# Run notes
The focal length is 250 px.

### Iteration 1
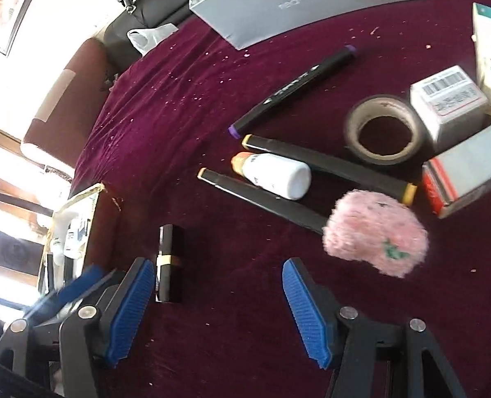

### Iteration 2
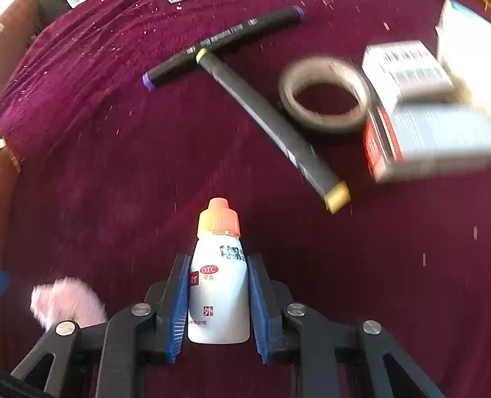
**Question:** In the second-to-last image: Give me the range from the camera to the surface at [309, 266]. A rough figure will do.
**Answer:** ~16 centimetres

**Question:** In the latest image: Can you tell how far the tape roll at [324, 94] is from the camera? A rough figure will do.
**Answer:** ~15 centimetres

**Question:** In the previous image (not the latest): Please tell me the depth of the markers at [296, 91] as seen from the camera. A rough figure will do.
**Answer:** ~21 centimetres

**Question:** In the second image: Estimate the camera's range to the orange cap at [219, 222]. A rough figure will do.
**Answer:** ~12 centimetres

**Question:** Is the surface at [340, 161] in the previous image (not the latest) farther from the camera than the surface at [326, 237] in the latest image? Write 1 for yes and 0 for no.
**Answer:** 1

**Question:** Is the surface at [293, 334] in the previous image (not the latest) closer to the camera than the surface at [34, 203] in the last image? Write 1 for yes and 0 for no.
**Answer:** 1

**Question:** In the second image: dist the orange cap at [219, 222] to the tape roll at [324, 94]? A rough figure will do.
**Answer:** ~11 centimetres

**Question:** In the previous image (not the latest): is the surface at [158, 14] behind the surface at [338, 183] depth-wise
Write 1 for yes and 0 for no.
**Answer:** 1

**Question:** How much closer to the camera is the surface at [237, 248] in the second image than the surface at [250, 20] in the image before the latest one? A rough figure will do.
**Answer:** 14 centimetres

